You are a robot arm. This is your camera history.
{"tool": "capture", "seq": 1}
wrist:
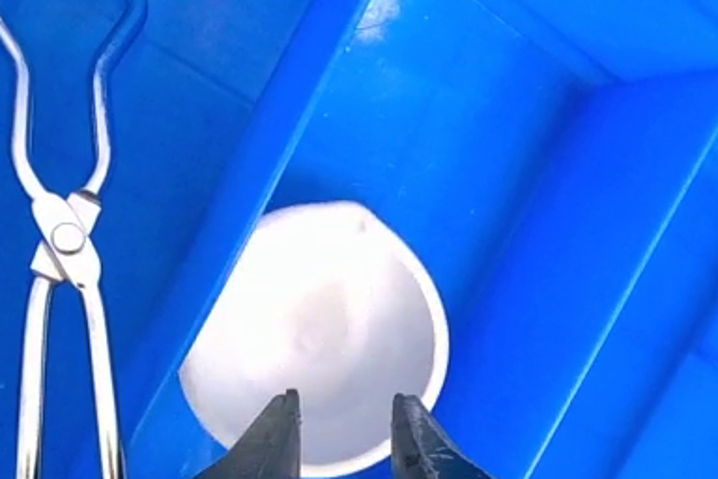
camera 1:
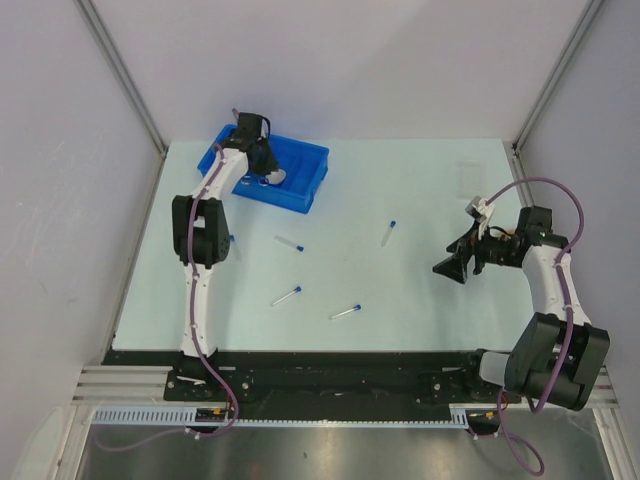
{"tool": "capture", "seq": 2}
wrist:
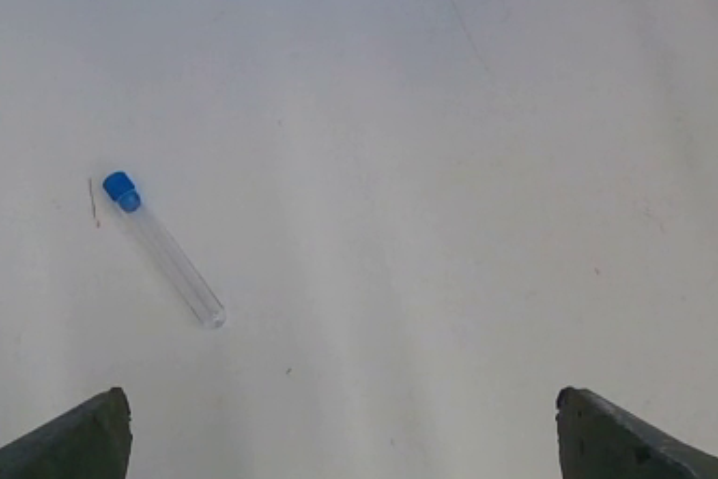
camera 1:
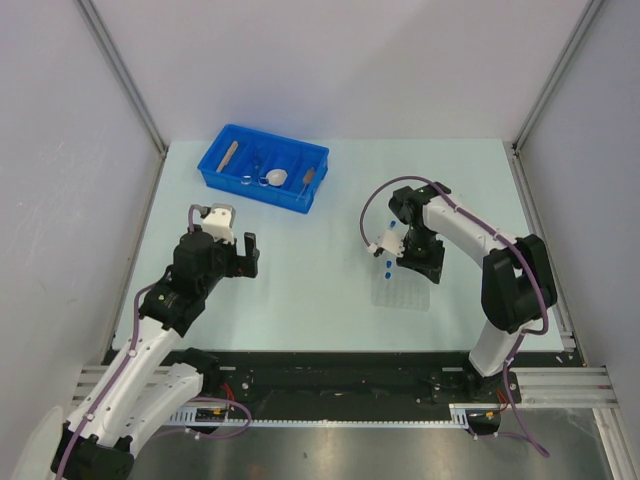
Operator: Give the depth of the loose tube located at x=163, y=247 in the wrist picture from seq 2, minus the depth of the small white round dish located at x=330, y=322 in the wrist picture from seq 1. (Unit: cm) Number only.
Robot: 15.2
